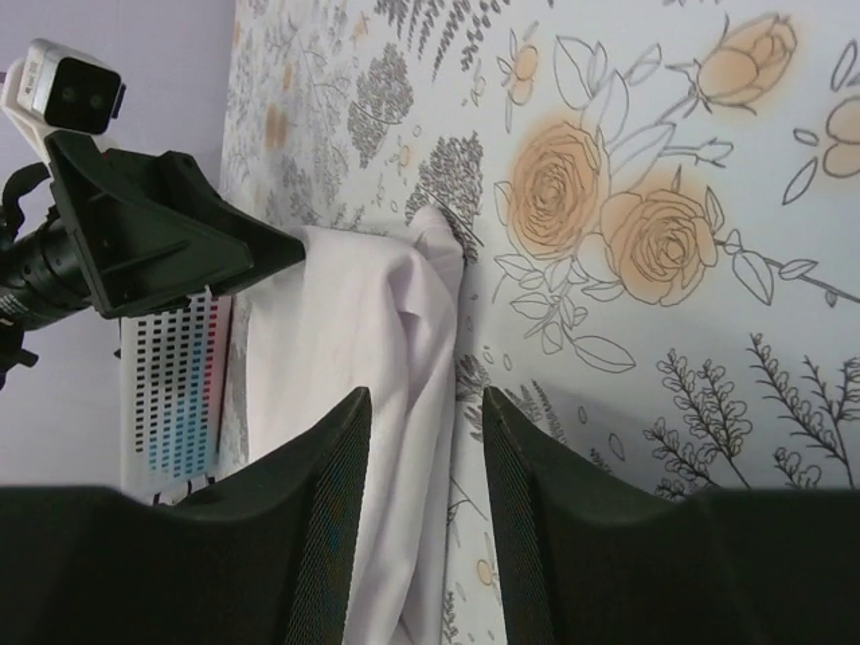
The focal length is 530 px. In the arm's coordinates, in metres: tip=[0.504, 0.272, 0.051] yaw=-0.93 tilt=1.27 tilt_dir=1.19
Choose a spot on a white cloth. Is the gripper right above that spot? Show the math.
White cloth: pixel (363, 315)
Where the gripper would land: (515, 393)
Error right in the picture ≈ -0.061 m
Error up in the picture ≈ 0.029 m
Picture right, in the arm's axes = (cos(yaw), sin(yaw)) = (cos(-0.93), sin(-0.93)) = (0.598, -0.802)
Picture up, in the arm's axes = (-sin(yaw), cos(yaw)) = (0.802, 0.598)
Move = error right × picture right + error up × picture up = -0.061 × (0.598, -0.802) + 0.029 × (0.802, 0.598) = (-0.013, 0.066) m
New position = tip + move = (0.504, 0.272) + (-0.013, 0.066) = (0.491, 0.338) m
Length of the move = √((-0.013)² + 0.066²) = 0.067 m
Lined up (within 0.02 m)? 0.067 ≥ 0.02, so no
